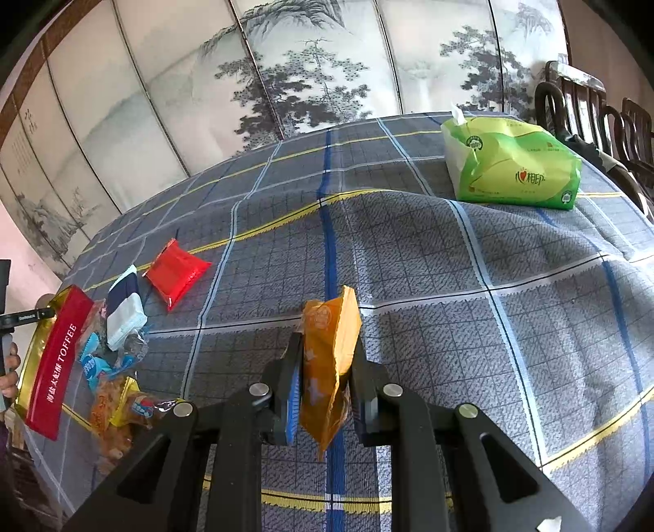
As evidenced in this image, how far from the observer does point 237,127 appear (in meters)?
0.825

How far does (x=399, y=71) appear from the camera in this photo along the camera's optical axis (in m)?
0.693

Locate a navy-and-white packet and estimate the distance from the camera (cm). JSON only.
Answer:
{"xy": [125, 311], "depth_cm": 19.6}

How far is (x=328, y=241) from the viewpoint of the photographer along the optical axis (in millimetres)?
201

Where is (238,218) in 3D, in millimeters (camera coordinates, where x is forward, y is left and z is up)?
(260, 96, 65)

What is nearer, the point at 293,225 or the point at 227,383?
the point at 227,383

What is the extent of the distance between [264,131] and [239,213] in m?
0.777

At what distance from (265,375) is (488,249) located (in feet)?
0.498

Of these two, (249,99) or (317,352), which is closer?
(317,352)

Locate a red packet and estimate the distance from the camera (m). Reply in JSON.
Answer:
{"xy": [176, 272], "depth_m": 0.215}

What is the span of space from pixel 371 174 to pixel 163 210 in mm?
409

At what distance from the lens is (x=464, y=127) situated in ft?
0.559

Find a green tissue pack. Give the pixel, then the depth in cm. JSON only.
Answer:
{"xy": [515, 163], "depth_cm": 14.7}

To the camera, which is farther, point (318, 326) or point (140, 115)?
point (140, 115)

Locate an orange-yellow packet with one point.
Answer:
[119,413]

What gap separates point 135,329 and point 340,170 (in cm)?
28.9

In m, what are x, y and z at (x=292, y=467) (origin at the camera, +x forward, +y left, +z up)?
(0.096, 0.017, -0.093)

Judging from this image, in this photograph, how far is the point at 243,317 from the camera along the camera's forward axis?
172 millimetres

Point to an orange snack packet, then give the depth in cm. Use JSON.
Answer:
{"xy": [327, 360], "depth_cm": 8.8}

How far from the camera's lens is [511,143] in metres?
0.147

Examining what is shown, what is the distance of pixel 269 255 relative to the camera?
0.695ft

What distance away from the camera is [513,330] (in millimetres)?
110
